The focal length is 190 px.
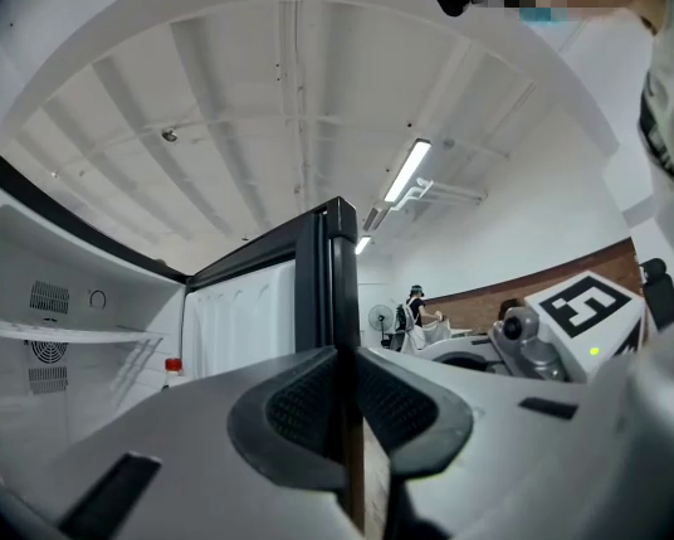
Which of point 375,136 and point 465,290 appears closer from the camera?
point 375,136

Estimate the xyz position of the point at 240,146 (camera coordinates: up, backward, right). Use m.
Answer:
(1.962, -2.540, -1.581)

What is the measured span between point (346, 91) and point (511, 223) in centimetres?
294.5

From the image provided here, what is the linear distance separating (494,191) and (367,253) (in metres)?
4.284

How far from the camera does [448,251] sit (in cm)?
371.5

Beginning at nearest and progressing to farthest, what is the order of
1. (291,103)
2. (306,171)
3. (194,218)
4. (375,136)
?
(291,103) → (375,136) → (306,171) → (194,218)

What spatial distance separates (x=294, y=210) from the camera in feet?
14.879

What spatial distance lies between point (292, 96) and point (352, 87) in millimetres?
709

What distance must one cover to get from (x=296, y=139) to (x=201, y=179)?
2479 mm

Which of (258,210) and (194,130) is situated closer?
(194,130)

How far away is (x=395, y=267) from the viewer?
20.287 ft

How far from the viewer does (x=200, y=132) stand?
2.063 m

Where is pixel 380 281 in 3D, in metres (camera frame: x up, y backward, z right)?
(-0.385, -6.182, 1.428)

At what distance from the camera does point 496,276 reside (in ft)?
8.478

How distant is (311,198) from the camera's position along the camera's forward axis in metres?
3.711

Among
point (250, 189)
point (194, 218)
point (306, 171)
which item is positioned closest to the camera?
point (306, 171)

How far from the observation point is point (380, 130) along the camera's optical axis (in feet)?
7.187

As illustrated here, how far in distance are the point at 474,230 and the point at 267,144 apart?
3.866 metres

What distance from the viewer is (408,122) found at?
2035 mm

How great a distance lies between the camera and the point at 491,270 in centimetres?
268.5

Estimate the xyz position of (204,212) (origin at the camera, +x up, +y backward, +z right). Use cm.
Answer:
(142.5, -420.7, -341.4)

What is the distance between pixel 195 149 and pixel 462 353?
406.6 cm

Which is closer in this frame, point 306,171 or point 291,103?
point 291,103
